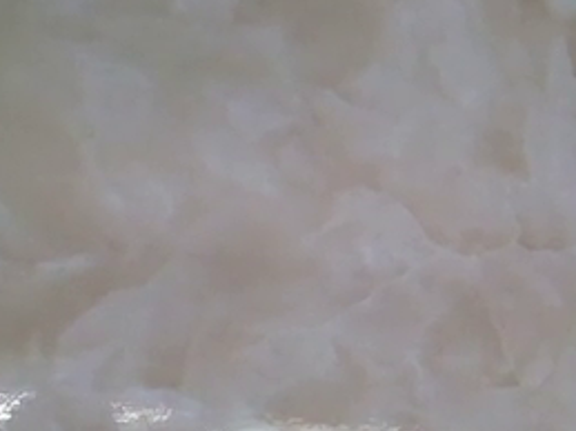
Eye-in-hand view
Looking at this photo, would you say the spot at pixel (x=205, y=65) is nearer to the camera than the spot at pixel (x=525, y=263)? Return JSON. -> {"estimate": true}
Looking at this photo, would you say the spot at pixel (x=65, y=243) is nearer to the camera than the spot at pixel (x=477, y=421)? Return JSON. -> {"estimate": true}
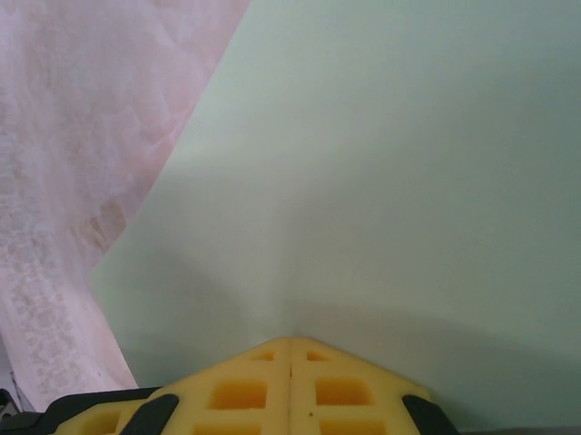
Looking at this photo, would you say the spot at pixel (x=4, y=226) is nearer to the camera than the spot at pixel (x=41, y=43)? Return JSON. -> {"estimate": false}
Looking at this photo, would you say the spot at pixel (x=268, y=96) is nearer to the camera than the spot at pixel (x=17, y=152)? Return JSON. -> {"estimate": true}
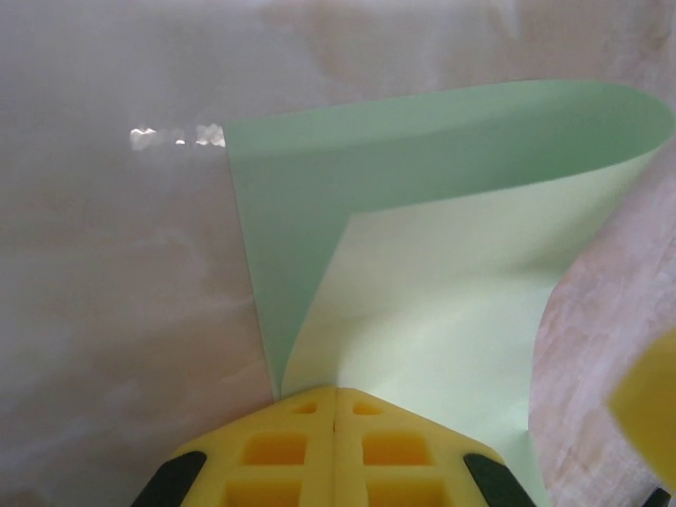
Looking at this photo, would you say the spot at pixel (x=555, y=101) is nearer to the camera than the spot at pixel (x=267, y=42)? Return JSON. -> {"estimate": false}
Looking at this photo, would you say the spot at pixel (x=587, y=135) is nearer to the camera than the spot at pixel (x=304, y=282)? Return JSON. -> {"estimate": false}
